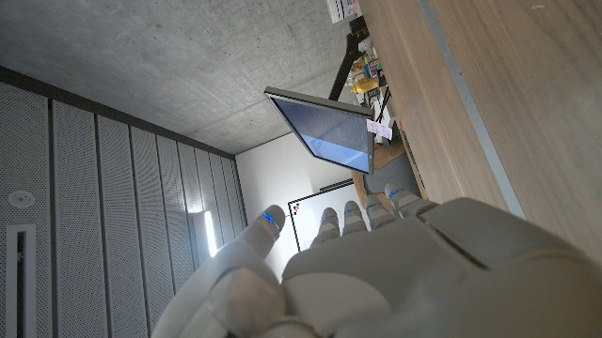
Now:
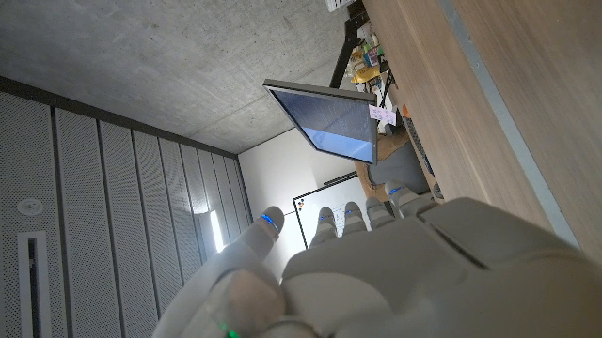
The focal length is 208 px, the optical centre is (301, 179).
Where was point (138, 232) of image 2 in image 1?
[131, 229]
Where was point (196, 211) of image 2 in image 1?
[190, 210]
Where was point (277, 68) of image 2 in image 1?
[278, 73]
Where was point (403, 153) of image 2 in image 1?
[398, 163]
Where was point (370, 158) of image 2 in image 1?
[366, 167]
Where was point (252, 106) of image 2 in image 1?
[252, 109]
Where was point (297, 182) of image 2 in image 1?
[293, 186]
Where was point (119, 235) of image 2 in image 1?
[111, 231]
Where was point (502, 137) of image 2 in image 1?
[488, 168]
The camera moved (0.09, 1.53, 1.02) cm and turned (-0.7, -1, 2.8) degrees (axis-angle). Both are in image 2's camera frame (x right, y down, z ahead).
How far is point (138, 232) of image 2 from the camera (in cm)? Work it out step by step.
Match in image 1: (131, 229)
Lens distortion: small
Without the rotation = (131, 229) rotated by (0.7, 1, -2.8) degrees = (140, 234)
Shift in x = 140 − 138 = 2 px, too small to triangulate
Depth by eye ≈ 133.2 cm
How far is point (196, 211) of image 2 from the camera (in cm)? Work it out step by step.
Match in image 1: (190, 210)
Lens distortion: small
Without the rotation = (190, 210) rotated by (0.7, 1, -2.8) degrees = (196, 212)
Shift in y = 212 − 211 = 1 px, too small to triangulate
Depth by eye ≈ 179.1 cm
